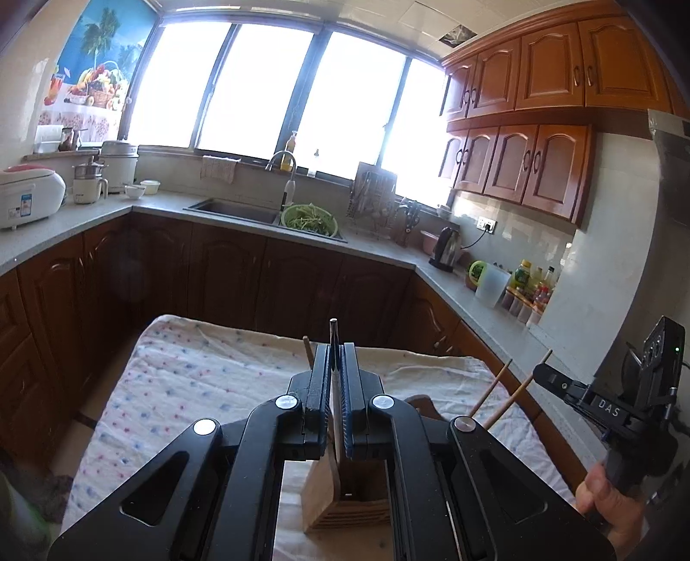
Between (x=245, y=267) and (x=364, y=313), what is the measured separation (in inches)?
24.41

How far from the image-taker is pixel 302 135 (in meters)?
1.595

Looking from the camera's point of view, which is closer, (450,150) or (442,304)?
(442,304)

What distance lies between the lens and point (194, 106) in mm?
1392

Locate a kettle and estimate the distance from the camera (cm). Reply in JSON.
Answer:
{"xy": [449, 248], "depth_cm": 130.0}

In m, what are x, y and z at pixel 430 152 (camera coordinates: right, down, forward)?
(0.731, -0.976, 1.718)

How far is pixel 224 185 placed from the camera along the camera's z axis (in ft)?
4.836

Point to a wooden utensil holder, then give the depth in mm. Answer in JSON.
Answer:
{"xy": [345, 503], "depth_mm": 156}

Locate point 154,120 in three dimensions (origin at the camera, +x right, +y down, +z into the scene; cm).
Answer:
(-131.4, -120.5, 136.2)

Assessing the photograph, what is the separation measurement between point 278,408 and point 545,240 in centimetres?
144.9

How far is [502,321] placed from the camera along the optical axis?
84.8 cm

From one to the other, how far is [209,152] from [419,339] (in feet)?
5.632

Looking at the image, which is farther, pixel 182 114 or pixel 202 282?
pixel 182 114

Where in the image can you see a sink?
(233, 209)

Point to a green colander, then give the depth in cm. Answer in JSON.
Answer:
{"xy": [309, 219], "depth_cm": 137.5}

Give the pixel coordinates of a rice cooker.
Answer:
[26, 196]

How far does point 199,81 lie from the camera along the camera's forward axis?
1.315m

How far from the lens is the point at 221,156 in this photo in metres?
1.551

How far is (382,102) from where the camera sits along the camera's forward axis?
1564 millimetres

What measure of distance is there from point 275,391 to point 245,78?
1.949 m

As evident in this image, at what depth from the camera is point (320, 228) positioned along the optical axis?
136.0 centimetres

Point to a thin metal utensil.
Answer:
(333, 335)

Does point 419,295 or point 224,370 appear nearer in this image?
point 224,370
